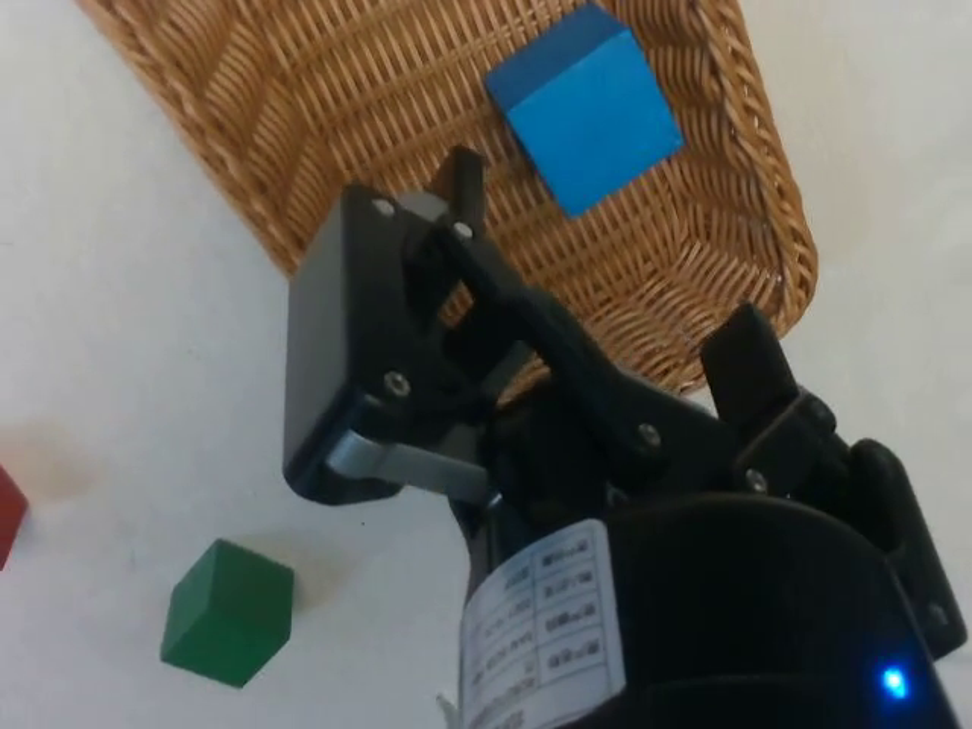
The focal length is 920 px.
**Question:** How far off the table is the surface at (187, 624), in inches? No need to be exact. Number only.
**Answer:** 2

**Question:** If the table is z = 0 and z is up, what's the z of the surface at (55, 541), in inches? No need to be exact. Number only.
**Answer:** 0

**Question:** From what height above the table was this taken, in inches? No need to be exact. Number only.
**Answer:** 15

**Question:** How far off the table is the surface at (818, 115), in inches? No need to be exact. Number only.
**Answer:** 0

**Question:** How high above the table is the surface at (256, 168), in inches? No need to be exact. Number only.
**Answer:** 2

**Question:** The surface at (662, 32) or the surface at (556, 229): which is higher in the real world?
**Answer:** surface at (662, 32)

